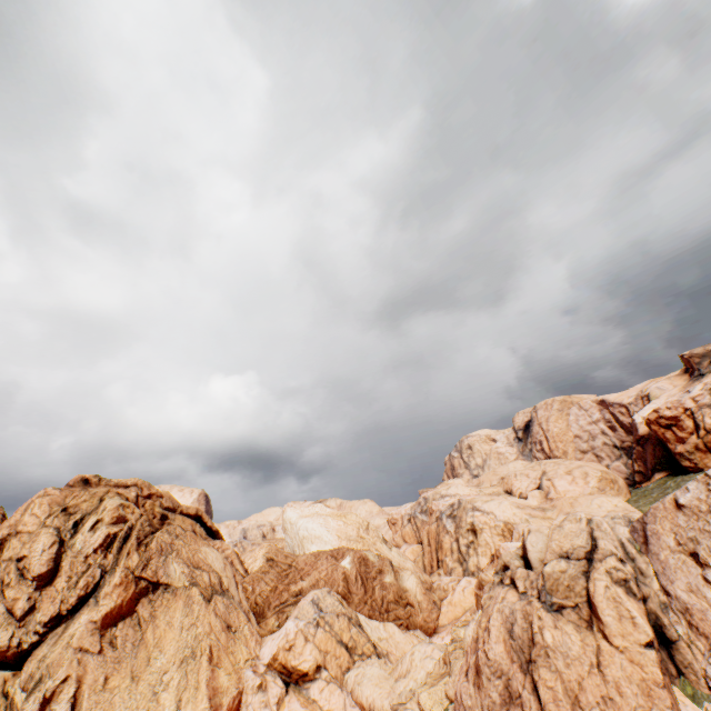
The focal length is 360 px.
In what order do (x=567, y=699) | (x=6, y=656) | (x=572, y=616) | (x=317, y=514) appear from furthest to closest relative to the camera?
(x=317, y=514) > (x=6, y=656) > (x=572, y=616) > (x=567, y=699)

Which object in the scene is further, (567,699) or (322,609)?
(322,609)

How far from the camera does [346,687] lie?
32188 millimetres

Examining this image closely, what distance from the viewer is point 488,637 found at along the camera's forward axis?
19.6 m

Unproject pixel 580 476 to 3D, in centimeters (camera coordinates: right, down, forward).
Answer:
(4351, 2331, 6875)

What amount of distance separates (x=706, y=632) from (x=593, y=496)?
55229 millimetres

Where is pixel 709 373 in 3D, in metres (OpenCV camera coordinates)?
(69.67, 3.61, 70.00)

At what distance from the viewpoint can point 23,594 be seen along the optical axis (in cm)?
2819

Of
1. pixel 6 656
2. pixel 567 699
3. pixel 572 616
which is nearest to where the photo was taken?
pixel 567 699

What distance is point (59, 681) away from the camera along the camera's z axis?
82.0 feet

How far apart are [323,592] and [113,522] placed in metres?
22.7

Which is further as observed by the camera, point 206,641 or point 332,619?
point 332,619

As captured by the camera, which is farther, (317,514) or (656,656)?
(317,514)

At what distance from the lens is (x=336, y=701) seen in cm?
3016

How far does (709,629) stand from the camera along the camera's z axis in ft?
49.1

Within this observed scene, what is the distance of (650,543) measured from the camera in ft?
59.9

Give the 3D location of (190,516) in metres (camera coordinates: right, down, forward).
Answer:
(-22.26, 21.66, 47.97)

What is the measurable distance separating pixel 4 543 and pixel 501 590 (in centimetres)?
4177

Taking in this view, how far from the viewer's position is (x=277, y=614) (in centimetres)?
3831

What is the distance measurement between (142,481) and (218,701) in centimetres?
2421

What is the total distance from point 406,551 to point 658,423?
5610 centimetres

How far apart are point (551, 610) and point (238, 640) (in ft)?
97.6

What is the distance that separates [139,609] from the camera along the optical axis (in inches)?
1245
